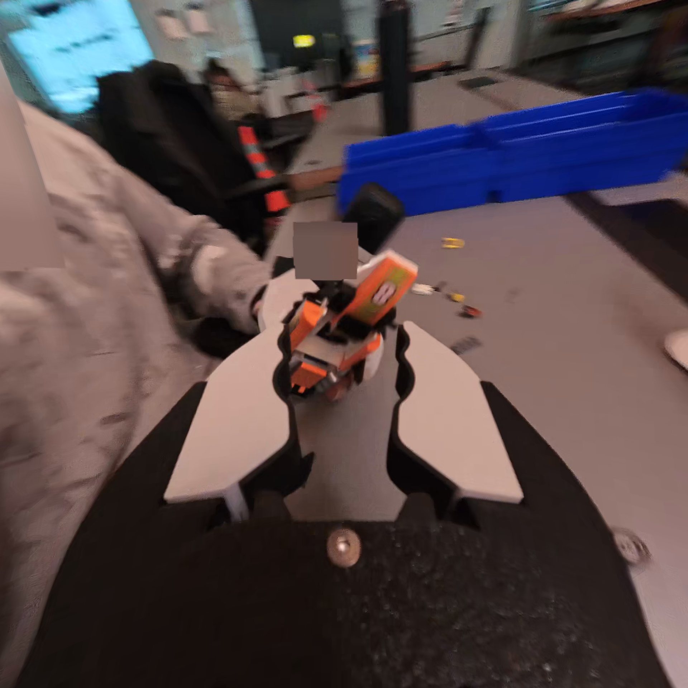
I want to know how far the spot at <541, 110> is from the camera. (Unit: centimeters)

59

Guess how far the spot at <427, 307> is from the lens. (Unit: centimeters)

39

Find how much deeper the spot at <440, 82> is than the spot at <183, 319> in this image. (Unit: centimeters)

89

How much distance separates the camera from the spot at <530, 445>? (Unit: centimeters)

7

